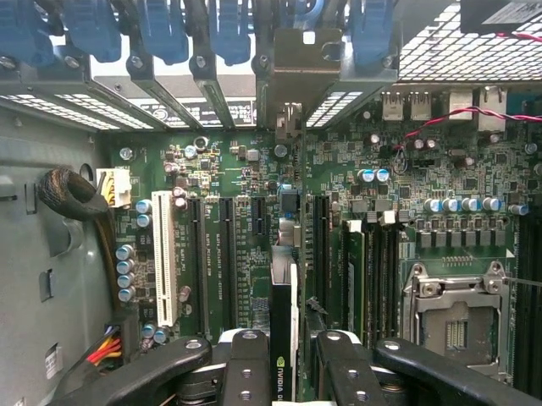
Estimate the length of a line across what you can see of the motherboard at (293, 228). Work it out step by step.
True span: about 27.4 cm
Edges: (115, 213), (517, 248)
Apparent span = sqrt((517 - 115)^2 + (248 - 213)^2) = 404 px
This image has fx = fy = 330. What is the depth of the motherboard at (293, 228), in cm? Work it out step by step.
Depth = focal length * true span / apparent span = 330 * 27.4 / 404 = 22.4 cm
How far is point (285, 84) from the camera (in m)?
0.115
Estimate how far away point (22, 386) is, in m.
0.143
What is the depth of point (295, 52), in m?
0.106
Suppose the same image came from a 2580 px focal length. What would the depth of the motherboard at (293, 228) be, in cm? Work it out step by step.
Depth = focal length * true span / apparent span = 2580 * 27.4 / 404 = 175.0 cm
